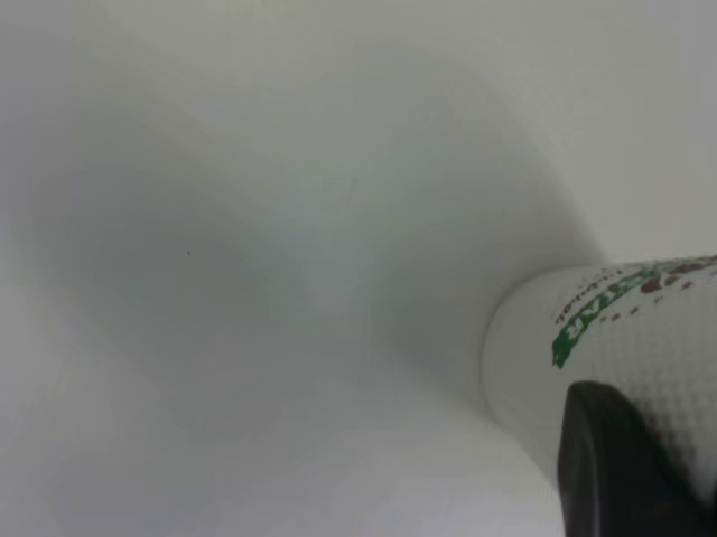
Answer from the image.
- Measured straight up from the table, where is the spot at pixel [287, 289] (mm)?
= 0
